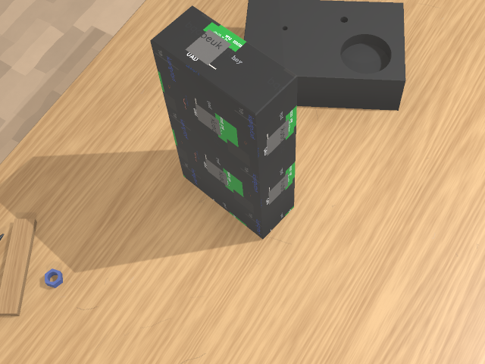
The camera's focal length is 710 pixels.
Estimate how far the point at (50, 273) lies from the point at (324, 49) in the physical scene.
12in.
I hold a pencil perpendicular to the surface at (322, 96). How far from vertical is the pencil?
90°.
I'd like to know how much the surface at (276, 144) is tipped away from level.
90°.
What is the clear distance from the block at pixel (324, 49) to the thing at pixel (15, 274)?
8in.
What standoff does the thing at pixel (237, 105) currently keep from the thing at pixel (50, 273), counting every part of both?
5in.
